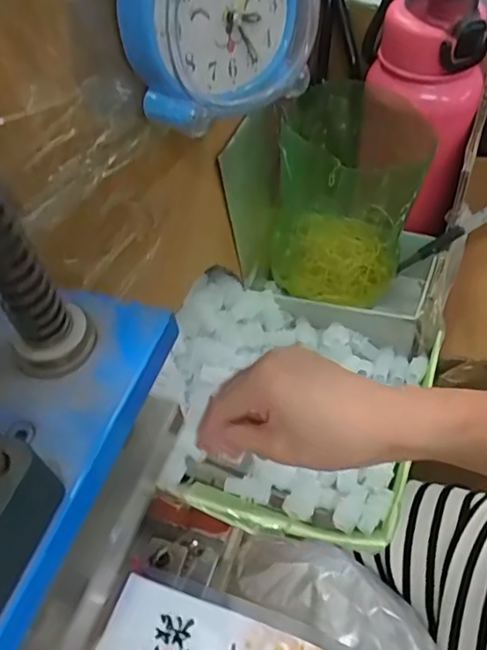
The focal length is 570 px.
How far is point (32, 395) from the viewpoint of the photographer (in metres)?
0.219

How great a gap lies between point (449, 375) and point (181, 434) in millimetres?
430

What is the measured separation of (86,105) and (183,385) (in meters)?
0.225

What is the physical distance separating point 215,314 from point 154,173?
0.461 ft

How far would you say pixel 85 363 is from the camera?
0.226m

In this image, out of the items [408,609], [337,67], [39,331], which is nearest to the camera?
[39,331]

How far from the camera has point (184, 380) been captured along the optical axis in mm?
442

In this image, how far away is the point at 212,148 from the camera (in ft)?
1.197

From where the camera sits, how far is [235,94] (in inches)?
11.87

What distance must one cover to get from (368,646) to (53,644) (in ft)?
1.010

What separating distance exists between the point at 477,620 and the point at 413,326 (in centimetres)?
25.2

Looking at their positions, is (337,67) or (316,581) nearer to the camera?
(316,581)

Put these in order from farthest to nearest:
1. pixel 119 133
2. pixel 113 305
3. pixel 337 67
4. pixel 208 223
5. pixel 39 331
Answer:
pixel 337 67
pixel 208 223
pixel 119 133
pixel 113 305
pixel 39 331

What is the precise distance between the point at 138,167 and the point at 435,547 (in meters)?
0.386

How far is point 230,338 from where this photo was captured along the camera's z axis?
444mm

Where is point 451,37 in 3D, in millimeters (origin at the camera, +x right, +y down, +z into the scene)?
(140, -192, 391)

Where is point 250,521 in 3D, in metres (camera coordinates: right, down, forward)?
(0.004, 0.131, 0.368)

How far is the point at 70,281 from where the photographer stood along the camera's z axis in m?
0.313

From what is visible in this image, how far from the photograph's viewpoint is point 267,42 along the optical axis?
0.305 m

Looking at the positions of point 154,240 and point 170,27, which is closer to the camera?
point 170,27

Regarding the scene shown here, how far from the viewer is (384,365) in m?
0.446

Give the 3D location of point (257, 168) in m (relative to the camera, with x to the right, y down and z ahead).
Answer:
(0.010, -0.115, 0.428)

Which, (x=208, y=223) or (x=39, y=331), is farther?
(x=208, y=223)
